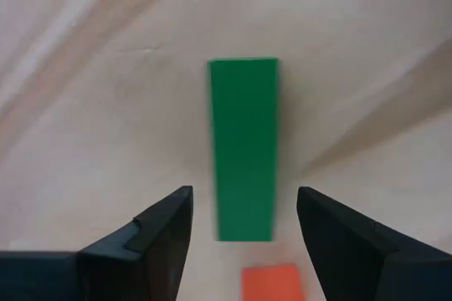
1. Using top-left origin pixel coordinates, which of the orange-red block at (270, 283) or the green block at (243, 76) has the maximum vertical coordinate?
The orange-red block
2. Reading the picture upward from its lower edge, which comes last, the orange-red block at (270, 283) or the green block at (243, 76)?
The green block
